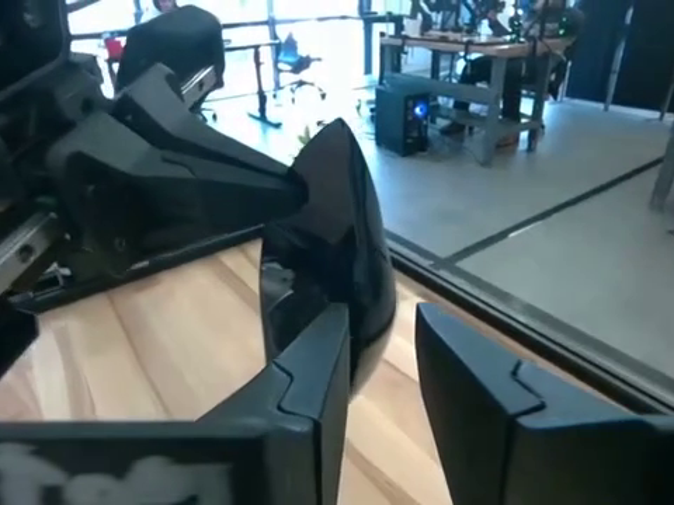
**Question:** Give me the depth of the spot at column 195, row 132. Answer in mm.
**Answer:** 176 millimeters

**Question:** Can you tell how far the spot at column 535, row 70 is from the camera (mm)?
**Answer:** 3473 millimeters

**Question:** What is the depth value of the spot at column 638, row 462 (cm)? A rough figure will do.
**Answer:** 4 centimeters

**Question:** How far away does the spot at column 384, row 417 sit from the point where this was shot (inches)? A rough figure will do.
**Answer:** 17 inches

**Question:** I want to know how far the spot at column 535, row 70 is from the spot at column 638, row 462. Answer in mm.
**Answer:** 4016 millimeters

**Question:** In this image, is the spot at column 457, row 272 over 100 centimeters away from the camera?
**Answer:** yes

